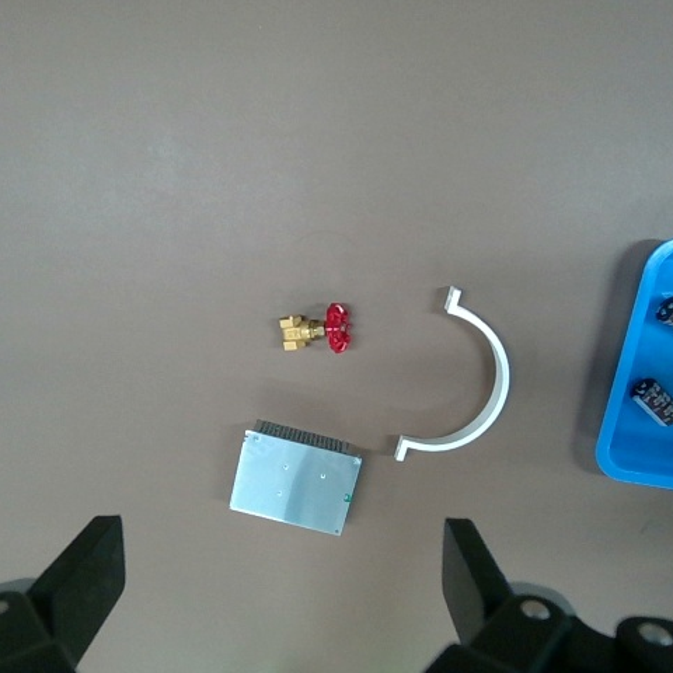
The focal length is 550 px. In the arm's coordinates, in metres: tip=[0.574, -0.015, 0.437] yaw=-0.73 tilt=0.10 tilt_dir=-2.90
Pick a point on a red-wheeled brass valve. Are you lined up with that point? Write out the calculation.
Red-wheeled brass valve: pixel (302, 330)
Where the gripper would land: (329, 337)
Error right in the picture: about -0.029 m
Error up in the picture: about 0.004 m
Picture right, in the arm's axes = (cos(yaw), sin(yaw)) = (cos(-0.73), sin(-0.73)) = (0.745, -0.667)
Picture up, in the arm's axes = (-sin(yaw), cos(yaw)) = (0.667, 0.745)
Move = error right * picture right + error up * picture up = -0.029 * (0.745, -0.667) + 0.004 * (0.667, 0.745) = (-0.019, 0.022) m
New position = tip + move = (0.574, -0.015) + (-0.019, 0.022) = (0.555, 0.007) m
Distance to move = sqrt((-0.019)^2 + 0.022^2) = 0.029 m
Lined up (within 0.02 m)? 0.029 >= 0.02, so no
